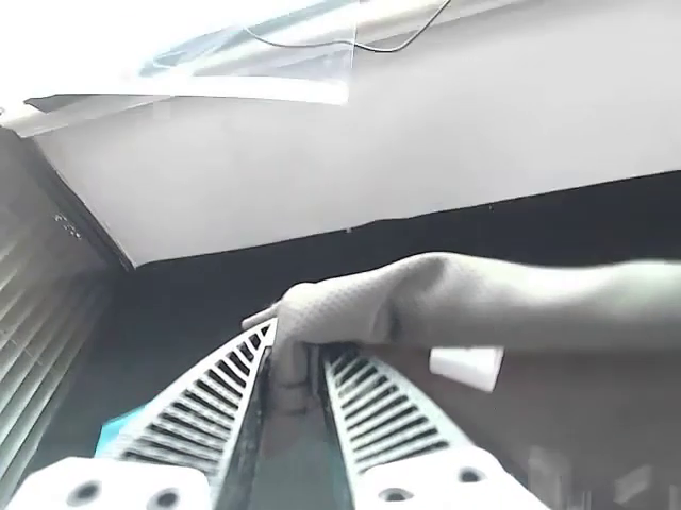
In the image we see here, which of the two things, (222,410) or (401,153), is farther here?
(401,153)

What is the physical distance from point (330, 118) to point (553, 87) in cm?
27.5

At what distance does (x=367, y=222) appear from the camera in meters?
0.737

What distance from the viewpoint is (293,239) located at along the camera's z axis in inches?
30.49

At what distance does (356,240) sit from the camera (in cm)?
72.5

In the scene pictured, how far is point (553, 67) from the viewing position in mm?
572

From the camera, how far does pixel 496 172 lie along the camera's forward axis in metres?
0.667

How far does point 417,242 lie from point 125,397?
433 millimetres

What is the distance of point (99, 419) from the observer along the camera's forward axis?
23.36 inches

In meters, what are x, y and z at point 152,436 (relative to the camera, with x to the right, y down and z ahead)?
(-0.031, 0.033, 0.085)

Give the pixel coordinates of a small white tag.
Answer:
(466,366)

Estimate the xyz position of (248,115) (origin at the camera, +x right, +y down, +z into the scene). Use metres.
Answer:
(-0.106, -0.176, 0.638)

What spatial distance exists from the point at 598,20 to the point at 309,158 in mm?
377

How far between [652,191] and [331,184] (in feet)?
1.366

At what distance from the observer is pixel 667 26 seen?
0.530m

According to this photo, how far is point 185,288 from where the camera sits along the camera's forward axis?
76.2 cm

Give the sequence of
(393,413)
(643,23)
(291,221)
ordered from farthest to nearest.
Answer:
(291,221) > (643,23) > (393,413)

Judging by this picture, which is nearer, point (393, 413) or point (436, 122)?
point (393, 413)
